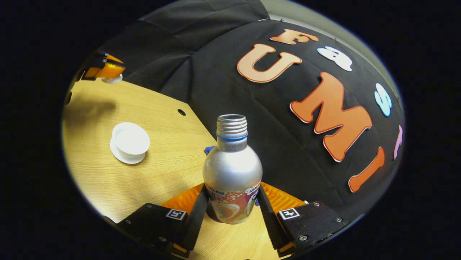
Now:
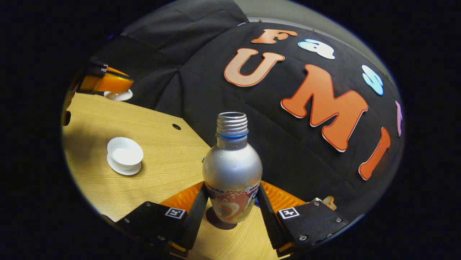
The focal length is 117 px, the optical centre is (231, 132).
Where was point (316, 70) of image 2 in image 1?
[330, 79]
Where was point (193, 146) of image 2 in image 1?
[196, 135]
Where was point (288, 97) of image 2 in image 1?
[298, 100]
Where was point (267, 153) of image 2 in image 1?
[268, 153]
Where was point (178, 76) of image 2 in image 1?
[189, 61]
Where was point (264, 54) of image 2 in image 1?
[281, 53]
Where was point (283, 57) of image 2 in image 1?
[300, 60]
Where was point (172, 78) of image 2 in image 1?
[183, 63]
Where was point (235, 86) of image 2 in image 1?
[247, 80]
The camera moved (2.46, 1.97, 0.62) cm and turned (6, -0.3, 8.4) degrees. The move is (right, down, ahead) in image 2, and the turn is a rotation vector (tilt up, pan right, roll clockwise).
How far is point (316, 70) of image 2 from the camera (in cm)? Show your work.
In image 1: (330, 79)
Lens distortion: too large to triangulate
Depth by eye ≈ 36.0 cm
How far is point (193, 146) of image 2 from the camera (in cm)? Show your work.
In image 1: (196, 135)
Lens distortion: small
Corrected for the turn = (196, 135) rotated by (-6, 0.3, -8.4) degrees = (198, 152)
Shift in y = 152 - 146 = 6 px, too small to triangulate
Depth by eye ≈ 53.7 cm
